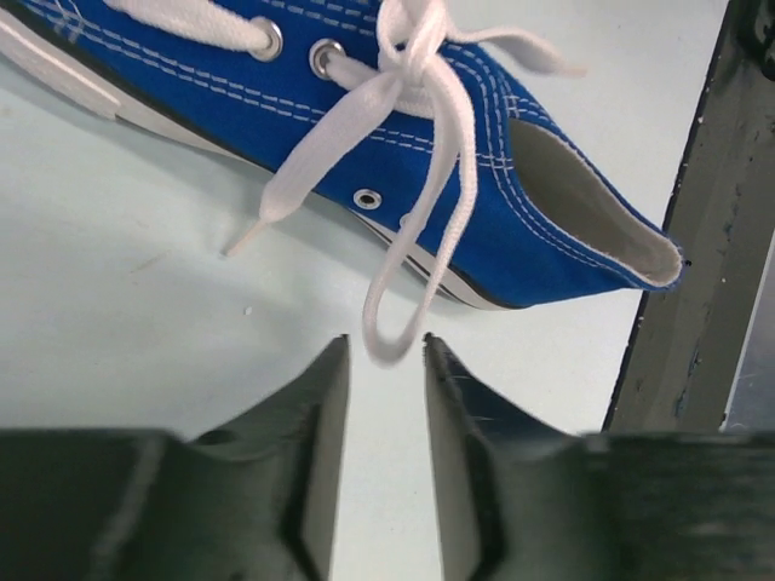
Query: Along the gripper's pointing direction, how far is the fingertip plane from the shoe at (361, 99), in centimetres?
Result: 3.1
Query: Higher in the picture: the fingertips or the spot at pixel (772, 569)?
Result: the fingertips
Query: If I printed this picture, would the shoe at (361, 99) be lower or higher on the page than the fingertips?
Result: higher
